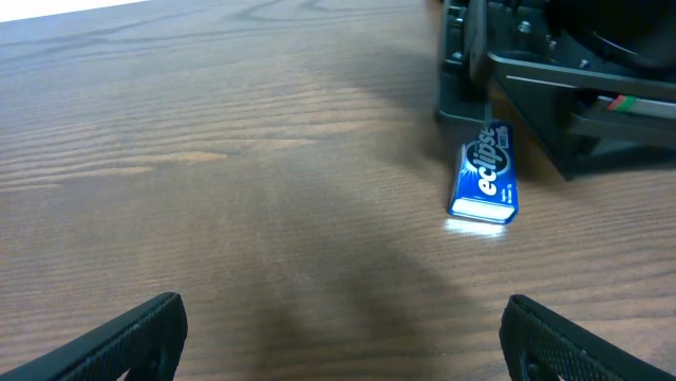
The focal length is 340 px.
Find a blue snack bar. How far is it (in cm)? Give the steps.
Position in the image: (484, 199)
Edge pixels: (458, 165), (515, 174)
Size in pixels = sqrt((515 - 458)**2 + (174 - 165)**2) = 58 px
True size ~ 3.7 cm
Depth = focal length * true size / size in pixels = 340 * 3.7 / 58 = 21.7 cm
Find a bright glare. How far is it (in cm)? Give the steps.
Position in the image: (461, 227)
Edge pixels: (446, 224), (503, 232)
Size in pixels = sqrt((503 - 446)**2 + (232 - 224)**2) = 58 px
True size ~ 3.7 cm
Depth = focal length * true size / size in pixels = 340 * 3.7 / 58 = 21.7 cm
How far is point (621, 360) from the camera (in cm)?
6.0
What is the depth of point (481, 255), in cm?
21.6
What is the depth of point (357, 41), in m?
0.375
